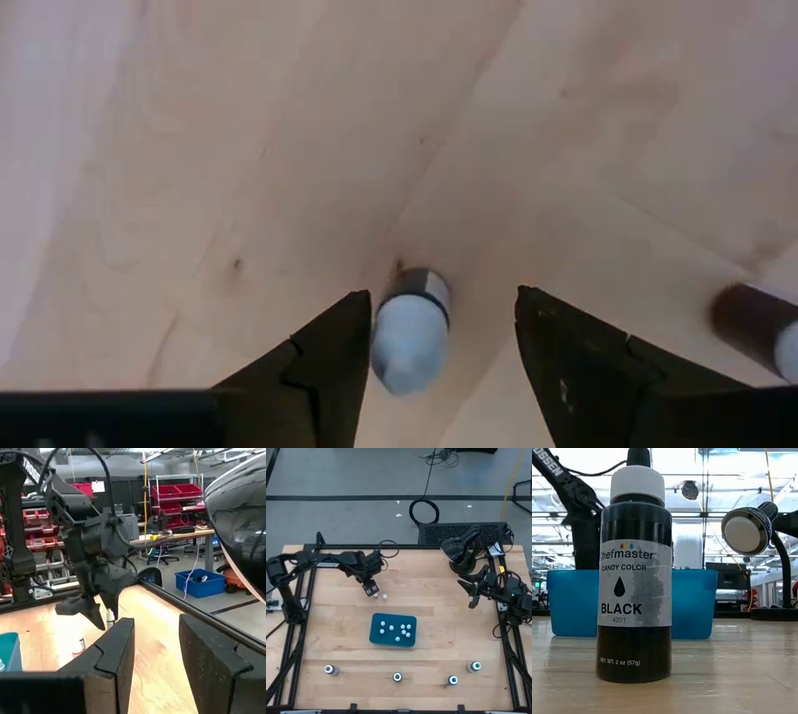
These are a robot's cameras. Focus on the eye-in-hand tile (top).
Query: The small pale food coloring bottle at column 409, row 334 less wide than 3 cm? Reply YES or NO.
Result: YES
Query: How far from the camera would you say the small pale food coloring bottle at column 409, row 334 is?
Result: about 8.7 cm
